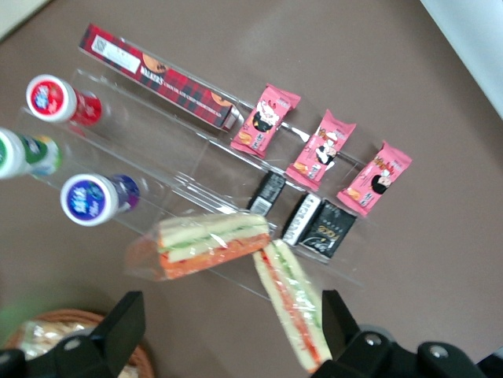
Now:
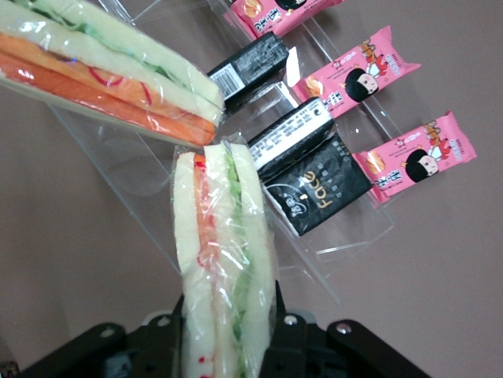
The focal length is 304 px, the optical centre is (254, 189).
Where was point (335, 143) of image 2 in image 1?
[327, 206]
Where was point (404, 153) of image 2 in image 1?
[368, 181]
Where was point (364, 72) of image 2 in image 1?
[325, 147]
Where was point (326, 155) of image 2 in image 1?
[325, 214]
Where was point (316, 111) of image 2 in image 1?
[311, 200]
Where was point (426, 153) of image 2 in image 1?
[380, 176]
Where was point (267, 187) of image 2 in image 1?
[303, 242]
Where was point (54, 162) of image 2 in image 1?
hidden
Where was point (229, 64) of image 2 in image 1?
[259, 197]
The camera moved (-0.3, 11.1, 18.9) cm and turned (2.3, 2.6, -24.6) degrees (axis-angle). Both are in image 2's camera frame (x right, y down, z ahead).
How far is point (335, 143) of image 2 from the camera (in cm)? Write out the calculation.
In image 1: (327, 206)
Lens distortion: small
Corrected for the turn = (327, 206) rotated by (-2.3, -2.6, 24.6) degrees = (297, 244)
Shift in y = 244 - 143 = 101 px
Pixels from centre = 244 - 189 = 55 px
Depth = (focal length × move down - pixels from centre × move ahead) / shift = (304 × 11.1 - 55 × 18.9) / 101 = (3374.4 - 1039.5) / 101 = 2334.9 / 101 = 23.1 cm
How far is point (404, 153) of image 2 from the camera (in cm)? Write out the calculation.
In image 1: (368, 181)
Lens distortion: small
Corrected for the turn = (368, 181) rotated by (-2.3, -2.6, 24.6) degrees = (344, 238)
Shift in y = 238 - 153 = 85 px
Pixels from centre = 238 - 189 = 49 px
Depth = (focal length × move down - pixels from centre × move ahead) / shift = (304 × 11.1 - 49 × 18.9) / 85 = (3374.4 - 926.1) / 85 = 2448.3 / 85 = 28.8 cm
